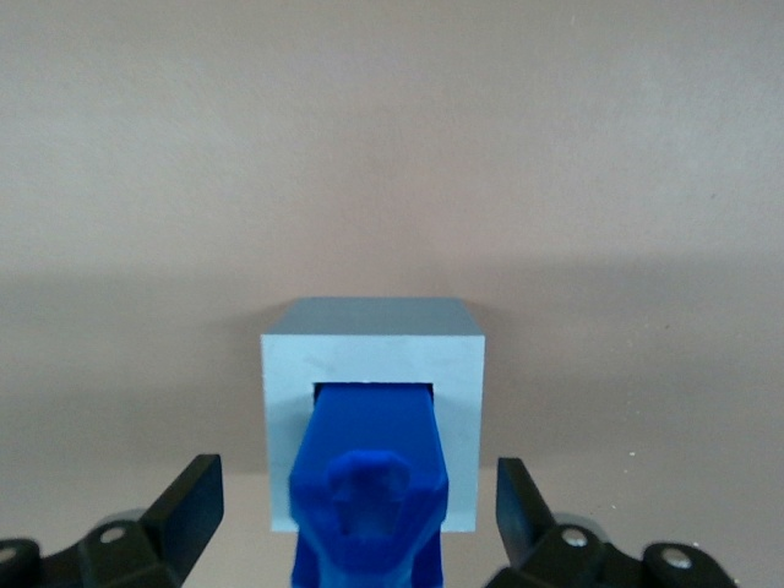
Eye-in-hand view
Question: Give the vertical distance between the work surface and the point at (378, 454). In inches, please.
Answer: around 5.1 inches

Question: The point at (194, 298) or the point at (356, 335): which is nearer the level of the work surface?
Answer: the point at (194, 298)

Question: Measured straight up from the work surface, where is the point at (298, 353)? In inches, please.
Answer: around 3.1 inches

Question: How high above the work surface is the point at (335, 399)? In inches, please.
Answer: around 3.5 inches

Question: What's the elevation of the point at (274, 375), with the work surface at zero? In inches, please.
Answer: around 3.1 inches

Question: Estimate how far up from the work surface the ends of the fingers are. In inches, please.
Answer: around 4.7 inches

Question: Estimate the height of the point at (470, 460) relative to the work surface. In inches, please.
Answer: around 3.0 inches

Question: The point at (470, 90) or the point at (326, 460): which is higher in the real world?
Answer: the point at (326, 460)

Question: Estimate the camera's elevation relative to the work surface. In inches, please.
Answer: around 10.3 inches

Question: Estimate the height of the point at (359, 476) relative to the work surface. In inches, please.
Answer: around 5.2 inches

